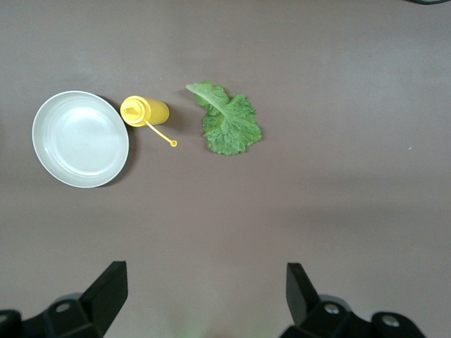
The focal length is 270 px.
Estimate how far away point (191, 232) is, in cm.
61.3
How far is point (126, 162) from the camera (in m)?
0.582
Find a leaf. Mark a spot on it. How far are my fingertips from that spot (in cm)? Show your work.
Where the fingertips would meet: pixel (209, 269), depth ≈ 16.4 cm
Leaf: pixel (230, 127), depth ≈ 54.4 cm
Ahead = object depth − fingertip depth = 54.4 − 16.4 = 38.0 cm
Right of the fingertips ≈ 1.8 cm
Down from the fingertips ≈ -14.5 cm
Total distance = √(ahead² + right² + down²) = √(38.0² + 1.8² + (-14.5)²) = 40.7 cm
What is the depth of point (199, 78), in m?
0.543
